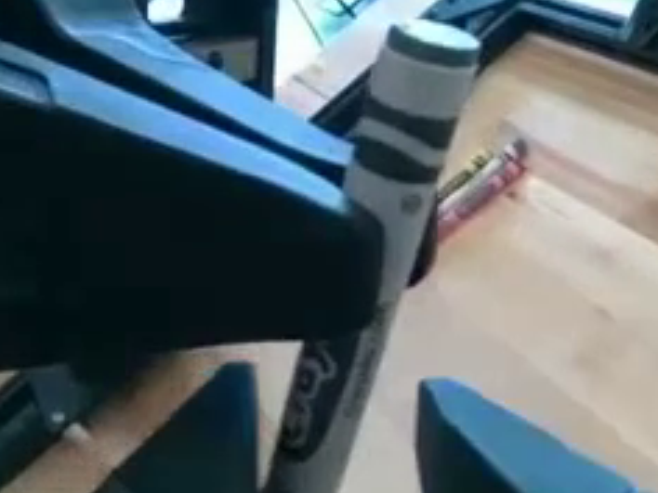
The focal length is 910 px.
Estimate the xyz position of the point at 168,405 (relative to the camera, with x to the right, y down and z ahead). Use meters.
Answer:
(-0.103, 0.101, 0.573)

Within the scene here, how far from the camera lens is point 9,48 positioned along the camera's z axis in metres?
0.102

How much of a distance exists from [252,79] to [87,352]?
110 millimetres

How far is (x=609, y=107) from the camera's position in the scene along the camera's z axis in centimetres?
55.0

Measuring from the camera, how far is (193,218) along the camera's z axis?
9.0cm

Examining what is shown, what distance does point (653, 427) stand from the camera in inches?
15.70

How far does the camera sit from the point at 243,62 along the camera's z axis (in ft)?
0.642

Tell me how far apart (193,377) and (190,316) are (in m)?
0.494

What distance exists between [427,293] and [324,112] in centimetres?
20.5

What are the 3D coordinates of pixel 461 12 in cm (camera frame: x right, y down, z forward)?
(9.4, -16.9, 66.1)

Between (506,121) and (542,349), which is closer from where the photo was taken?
(542,349)

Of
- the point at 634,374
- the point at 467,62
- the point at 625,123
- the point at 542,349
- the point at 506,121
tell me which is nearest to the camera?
the point at 467,62

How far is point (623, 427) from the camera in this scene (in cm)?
40.7

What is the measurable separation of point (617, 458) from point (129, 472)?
1.177 feet

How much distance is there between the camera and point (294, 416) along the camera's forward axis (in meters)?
0.100

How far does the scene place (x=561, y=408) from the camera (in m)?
0.429

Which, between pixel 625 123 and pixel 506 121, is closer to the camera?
pixel 625 123

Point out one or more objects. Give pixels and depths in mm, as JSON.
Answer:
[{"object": "grey crayon", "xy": [333, 405], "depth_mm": 97}]
